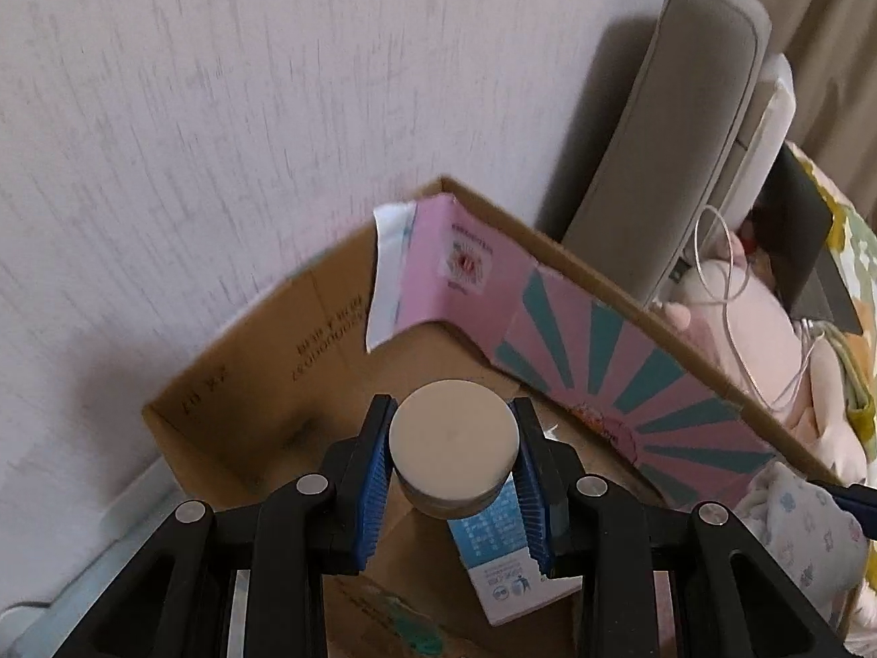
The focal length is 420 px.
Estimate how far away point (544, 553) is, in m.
0.07
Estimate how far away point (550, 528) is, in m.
0.07
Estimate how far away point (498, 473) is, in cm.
9.7
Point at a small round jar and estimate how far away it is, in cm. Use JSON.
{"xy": [452, 454], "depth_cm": 9.9}
